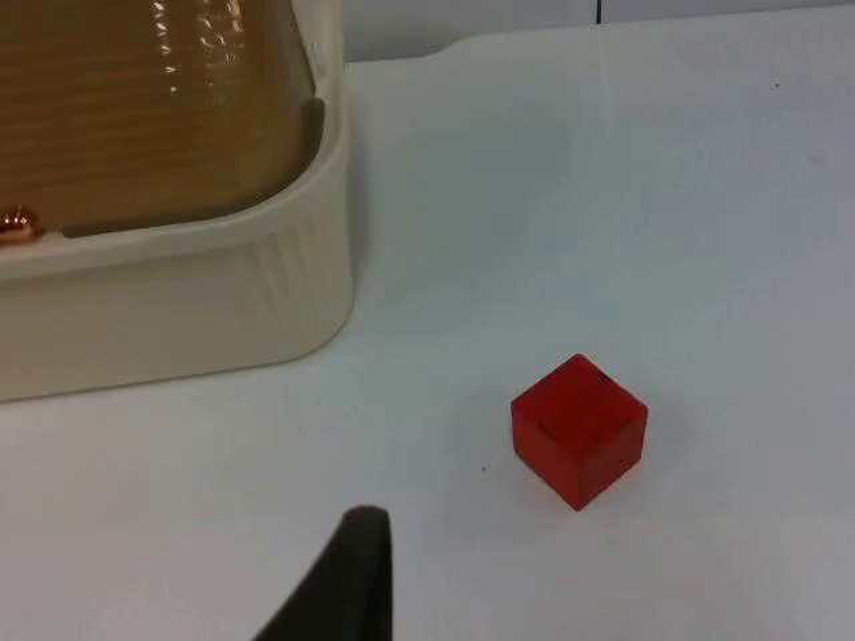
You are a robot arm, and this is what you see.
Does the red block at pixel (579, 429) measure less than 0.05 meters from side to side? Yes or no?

no

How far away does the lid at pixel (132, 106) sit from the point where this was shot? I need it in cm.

~38 centimeters

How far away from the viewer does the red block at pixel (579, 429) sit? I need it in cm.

~40 centimeters

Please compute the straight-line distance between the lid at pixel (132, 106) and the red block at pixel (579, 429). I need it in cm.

~26 centimeters

